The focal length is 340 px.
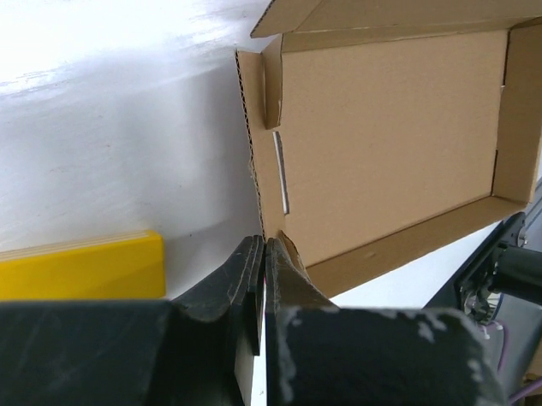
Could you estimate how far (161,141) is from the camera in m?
0.154

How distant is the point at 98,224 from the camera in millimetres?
143

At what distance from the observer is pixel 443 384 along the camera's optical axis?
2.9 cm

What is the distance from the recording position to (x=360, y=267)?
0.220 m

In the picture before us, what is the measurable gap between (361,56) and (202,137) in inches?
4.13

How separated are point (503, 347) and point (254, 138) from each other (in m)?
0.572

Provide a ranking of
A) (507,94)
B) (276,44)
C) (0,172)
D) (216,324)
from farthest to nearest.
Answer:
(507,94), (276,44), (0,172), (216,324)

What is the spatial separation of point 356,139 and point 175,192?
0.378 feet

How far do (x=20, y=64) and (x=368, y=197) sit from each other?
0.194m

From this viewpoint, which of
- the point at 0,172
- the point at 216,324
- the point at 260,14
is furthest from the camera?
the point at 260,14

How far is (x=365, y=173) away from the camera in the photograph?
0.719ft

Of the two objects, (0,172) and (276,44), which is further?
(276,44)

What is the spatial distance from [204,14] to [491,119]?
227mm

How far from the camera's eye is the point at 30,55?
121 millimetres

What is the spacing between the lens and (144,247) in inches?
5.68

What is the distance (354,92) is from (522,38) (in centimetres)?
14.2

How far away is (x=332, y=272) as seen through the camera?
0.216 m

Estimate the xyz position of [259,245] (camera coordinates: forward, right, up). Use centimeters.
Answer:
(13.0, -0.4, -1.7)

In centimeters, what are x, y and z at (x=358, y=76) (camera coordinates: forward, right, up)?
(19.6, 5.1, 7.5)

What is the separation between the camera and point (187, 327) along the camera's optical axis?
0.042 metres

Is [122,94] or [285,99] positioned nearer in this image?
[122,94]

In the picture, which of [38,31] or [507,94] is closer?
[38,31]

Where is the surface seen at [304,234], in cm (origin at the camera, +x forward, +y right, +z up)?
(21.0, 2.1, -2.0)
